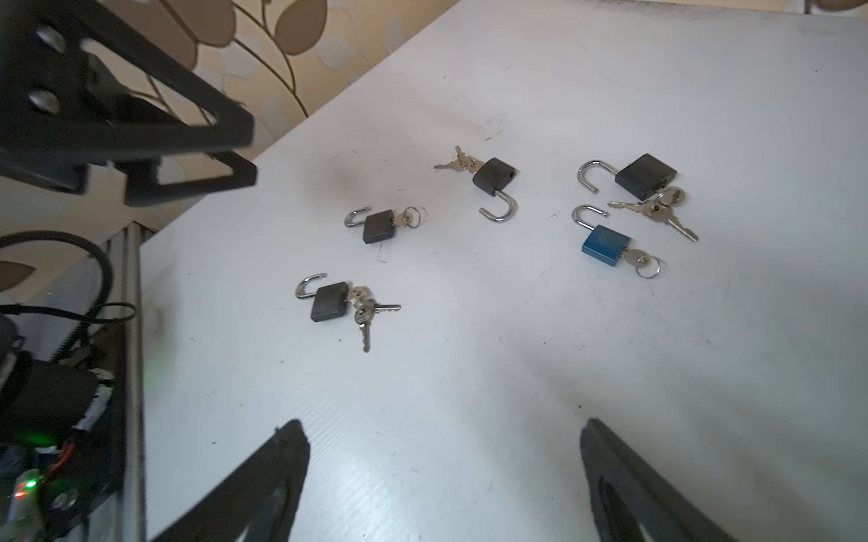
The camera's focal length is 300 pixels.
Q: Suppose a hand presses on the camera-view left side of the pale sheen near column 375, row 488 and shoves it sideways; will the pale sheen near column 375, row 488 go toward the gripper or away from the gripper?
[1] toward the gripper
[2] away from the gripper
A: [1] toward the gripper
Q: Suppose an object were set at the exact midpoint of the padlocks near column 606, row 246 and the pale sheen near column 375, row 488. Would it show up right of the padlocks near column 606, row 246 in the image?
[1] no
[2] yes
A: [1] no
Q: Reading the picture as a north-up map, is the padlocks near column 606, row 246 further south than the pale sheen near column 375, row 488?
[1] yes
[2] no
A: [2] no
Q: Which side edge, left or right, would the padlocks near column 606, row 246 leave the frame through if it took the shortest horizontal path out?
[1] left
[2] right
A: [2] right
